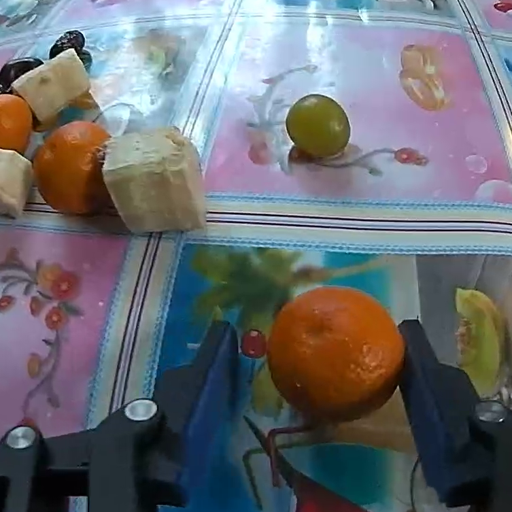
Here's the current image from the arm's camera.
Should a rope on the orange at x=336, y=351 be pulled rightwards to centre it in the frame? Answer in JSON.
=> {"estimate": "no"}
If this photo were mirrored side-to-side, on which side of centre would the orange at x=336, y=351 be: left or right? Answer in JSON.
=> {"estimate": "left"}
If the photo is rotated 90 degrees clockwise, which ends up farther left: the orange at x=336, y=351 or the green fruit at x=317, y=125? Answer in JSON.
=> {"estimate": "the orange"}
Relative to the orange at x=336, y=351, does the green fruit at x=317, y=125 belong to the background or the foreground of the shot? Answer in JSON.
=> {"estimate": "the background"}
